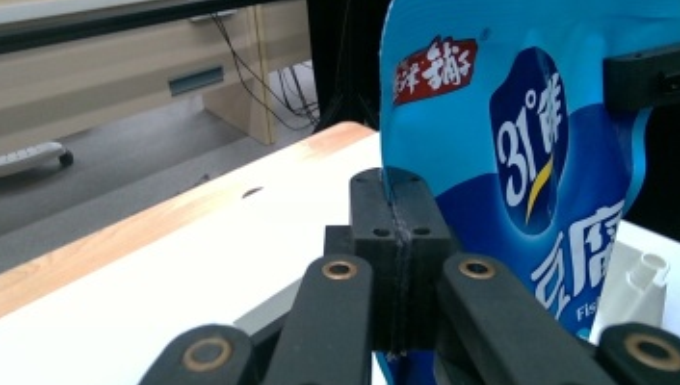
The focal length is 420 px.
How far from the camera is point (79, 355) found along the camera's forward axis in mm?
354

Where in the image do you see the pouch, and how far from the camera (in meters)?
(530, 141), 0.151 meters

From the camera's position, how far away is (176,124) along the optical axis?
2034 millimetres

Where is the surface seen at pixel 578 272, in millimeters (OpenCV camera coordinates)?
(102, 34, 178)

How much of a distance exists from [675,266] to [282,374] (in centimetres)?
50.1

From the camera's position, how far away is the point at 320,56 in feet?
4.810

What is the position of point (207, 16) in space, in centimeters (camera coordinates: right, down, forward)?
(-45.3, -60.2, 140.6)

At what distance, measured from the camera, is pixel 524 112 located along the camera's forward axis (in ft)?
0.479

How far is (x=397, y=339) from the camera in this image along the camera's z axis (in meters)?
0.088

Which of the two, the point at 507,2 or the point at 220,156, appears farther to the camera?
the point at 220,156

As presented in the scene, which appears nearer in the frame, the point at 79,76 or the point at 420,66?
the point at 420,66

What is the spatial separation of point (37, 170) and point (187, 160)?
0.609 metres

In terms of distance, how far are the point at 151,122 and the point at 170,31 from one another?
2.650 ft

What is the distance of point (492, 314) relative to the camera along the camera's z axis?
0.062 meters

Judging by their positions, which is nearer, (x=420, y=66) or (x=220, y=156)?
(x=420, y=66)

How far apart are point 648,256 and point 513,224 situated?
0.251 meters

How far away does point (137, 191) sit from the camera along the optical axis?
1.587 meters

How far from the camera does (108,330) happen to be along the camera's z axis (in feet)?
1.228
